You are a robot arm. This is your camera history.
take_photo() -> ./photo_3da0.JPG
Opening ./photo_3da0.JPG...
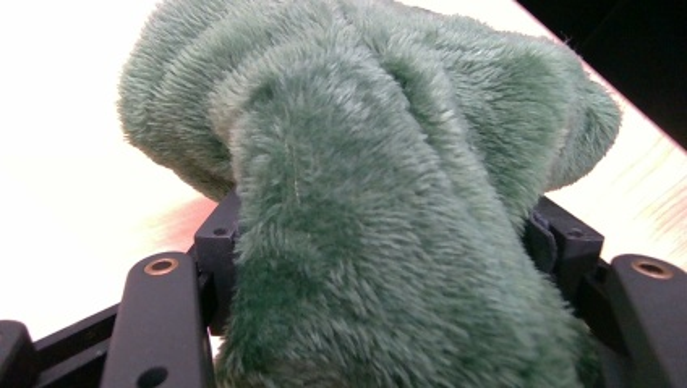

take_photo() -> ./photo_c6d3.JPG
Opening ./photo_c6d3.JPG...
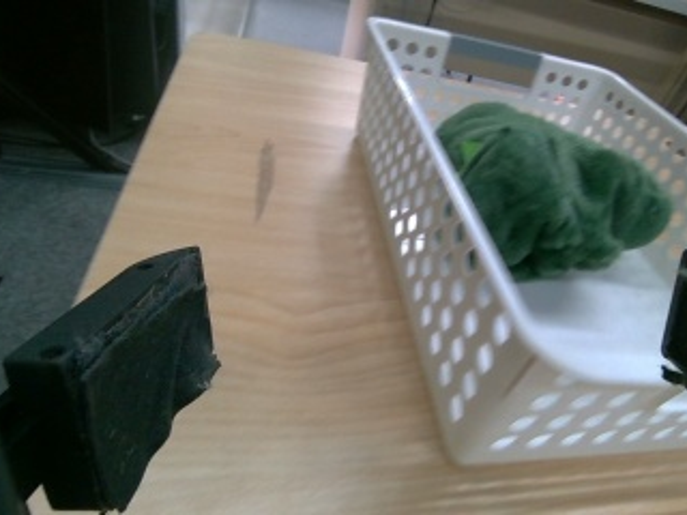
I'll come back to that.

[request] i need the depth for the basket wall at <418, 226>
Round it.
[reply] 0.21 m
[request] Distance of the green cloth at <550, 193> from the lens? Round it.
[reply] 0.23 m
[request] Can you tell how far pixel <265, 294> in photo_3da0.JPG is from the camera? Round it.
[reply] 0.07 m
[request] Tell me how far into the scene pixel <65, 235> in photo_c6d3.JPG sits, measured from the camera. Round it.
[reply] 1.14 m
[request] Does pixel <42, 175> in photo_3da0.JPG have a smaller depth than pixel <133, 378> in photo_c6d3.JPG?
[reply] nope
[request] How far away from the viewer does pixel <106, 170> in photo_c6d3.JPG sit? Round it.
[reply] 1.32 m
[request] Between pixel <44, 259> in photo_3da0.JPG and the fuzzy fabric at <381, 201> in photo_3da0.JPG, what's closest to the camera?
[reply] the fuzzy fabric at <381, 201> in photo_3da0.JPG
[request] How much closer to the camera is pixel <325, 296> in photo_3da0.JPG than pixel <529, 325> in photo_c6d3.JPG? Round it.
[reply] 0.06 m
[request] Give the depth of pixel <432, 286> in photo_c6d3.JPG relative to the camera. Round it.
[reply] 0.19 m
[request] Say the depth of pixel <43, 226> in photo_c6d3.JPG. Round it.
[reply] 1.15 m
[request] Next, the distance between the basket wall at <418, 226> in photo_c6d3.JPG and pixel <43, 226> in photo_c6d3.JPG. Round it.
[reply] 1.19 m
